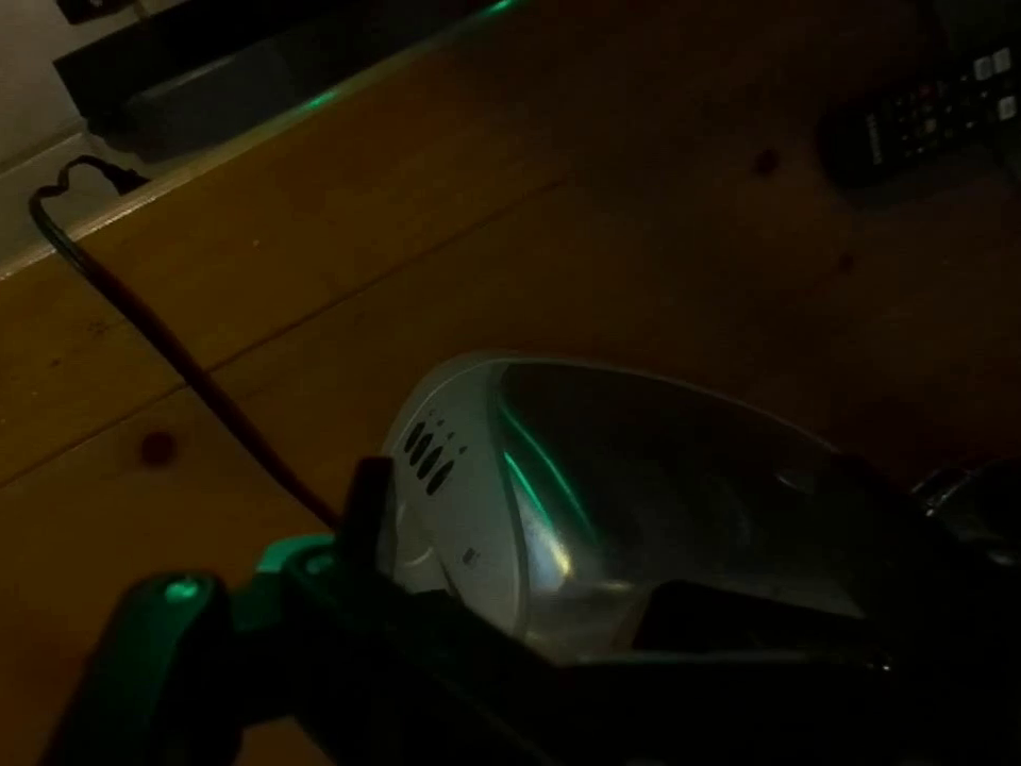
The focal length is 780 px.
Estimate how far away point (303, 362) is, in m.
0.397
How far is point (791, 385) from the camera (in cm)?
45.0
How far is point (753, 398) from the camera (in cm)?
44.8
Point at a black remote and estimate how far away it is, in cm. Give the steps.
Position in the image: (931, 115)
Edges: (969, 57), (998, 125)
Size in pixels = √((998 − 969)² + (125 − 57)²) = 74 px
Real size ≈ 3.8 cm
Distance from the camera = focal length × real size ÷ size in pixels = 780 × 3.8 ÷ 74 = 40.1 cm
